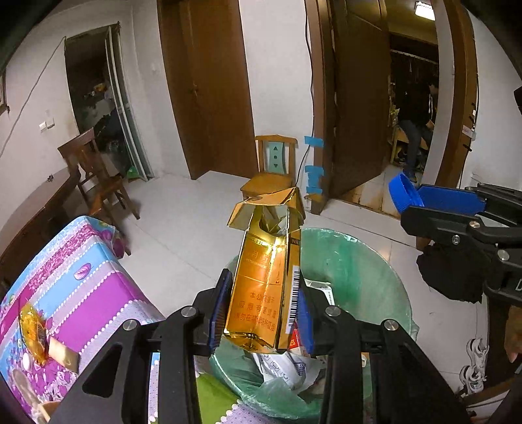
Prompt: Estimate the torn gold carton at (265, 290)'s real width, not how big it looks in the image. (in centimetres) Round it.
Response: Roughly 3 centimetres.

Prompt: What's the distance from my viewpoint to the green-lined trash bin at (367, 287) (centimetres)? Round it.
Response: It's roughly 23 centimetres from the lens.

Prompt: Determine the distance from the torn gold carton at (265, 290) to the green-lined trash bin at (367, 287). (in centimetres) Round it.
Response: 21 centimetres or so.

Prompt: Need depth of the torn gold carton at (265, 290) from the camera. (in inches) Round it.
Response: Roughly 3 inches from the viewpoint.

